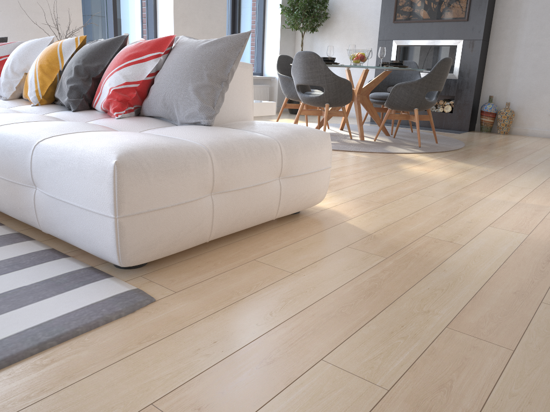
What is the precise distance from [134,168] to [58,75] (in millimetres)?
1653

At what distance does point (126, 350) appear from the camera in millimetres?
1179

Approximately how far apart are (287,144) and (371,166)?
5.90 ft

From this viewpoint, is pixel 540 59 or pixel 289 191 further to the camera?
pixel 540 59

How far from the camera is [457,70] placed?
256 inches

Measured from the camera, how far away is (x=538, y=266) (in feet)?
6.04

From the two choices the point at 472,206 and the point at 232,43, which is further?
the point at 472,206

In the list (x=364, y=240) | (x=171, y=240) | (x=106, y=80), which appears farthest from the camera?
(x=106, y=80)

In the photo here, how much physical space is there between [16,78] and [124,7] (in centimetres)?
370

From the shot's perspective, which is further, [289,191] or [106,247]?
[289,191]

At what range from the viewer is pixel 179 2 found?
6.28 m

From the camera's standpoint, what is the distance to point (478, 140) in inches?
222

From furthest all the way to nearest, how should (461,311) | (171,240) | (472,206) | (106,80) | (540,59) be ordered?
(540,59), (472,206), (106,80), (171,240), (461,311)

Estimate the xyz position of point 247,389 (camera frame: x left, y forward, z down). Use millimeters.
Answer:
(61, 1055, 406)

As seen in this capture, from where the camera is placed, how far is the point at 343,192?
285 centimetres

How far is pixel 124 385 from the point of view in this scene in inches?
41.2

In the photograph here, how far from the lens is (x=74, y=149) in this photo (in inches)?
61.8

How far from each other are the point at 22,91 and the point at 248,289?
233 cm

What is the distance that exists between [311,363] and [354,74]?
7.21 metres

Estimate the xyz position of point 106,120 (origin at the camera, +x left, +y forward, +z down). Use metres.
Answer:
(0.78, 2.21, -0.39)

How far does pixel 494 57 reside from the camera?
21.3 feet

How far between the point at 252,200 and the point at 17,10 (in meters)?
4.23

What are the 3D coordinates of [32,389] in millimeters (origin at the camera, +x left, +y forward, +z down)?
(521, 1023, 394)
